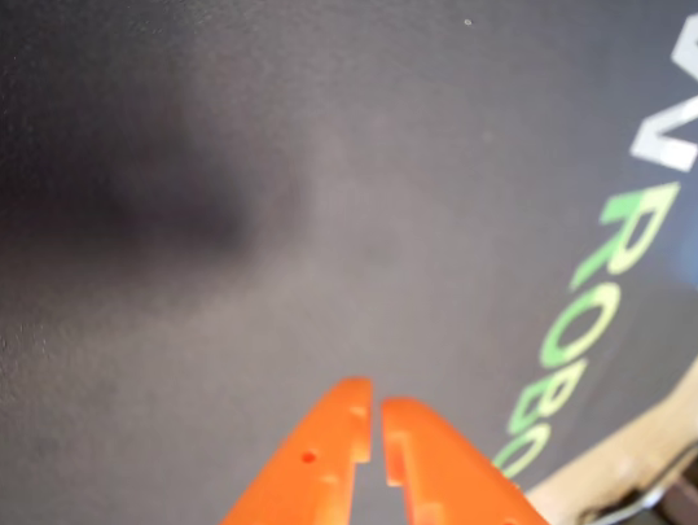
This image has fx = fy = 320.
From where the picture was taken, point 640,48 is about 17.8 centimetres away.
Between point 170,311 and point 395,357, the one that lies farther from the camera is point 395,357.
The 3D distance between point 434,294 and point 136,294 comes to 14.9 centimetres.
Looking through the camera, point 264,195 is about 12.4 centimetres away.
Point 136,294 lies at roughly 12.0 centimetres from the camera.
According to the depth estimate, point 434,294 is 19.3 centimetres from the camera.
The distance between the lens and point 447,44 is 12.9 centimetres.
